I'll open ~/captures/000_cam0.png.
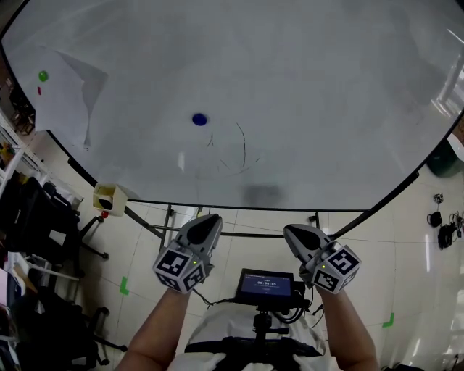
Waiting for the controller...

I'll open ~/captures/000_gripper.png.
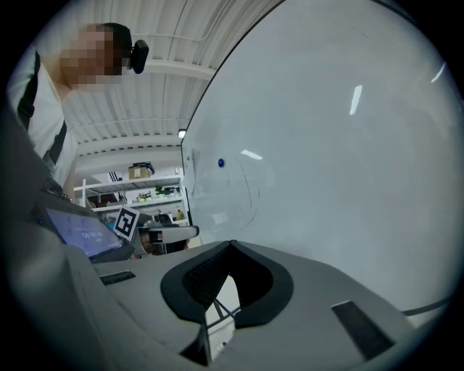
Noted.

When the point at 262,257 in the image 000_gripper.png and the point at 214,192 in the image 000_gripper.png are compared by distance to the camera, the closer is the point at 262,257 in the image 000_gripper.png.
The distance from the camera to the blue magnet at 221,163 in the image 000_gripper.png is 38 cm.
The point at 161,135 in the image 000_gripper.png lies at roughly 222 cm from the camera.
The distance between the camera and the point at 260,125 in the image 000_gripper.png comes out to 24 cm.
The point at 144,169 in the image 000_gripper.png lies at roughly 179 cm from the camera.
